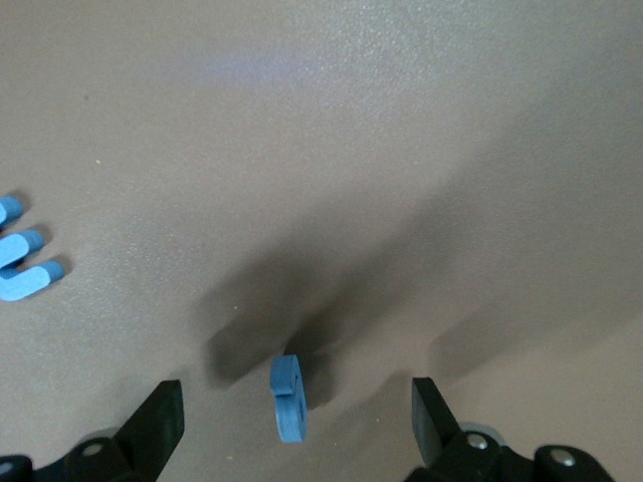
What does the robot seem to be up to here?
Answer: Picking up a small object
From the camera, how far is the point at (96, 346)?
Answer: About 15.9 centimetres.
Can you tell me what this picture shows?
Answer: Two black gripper fingers reach in from the bottom edge over a plain grayish-beige surface, with a small blue piece standing between them and another blue piece with three prongs partly visible at the left.
From where this photo was taken, how far away is the small blue letter at (289, 398)?
Answer: About 13.9 centimetres.
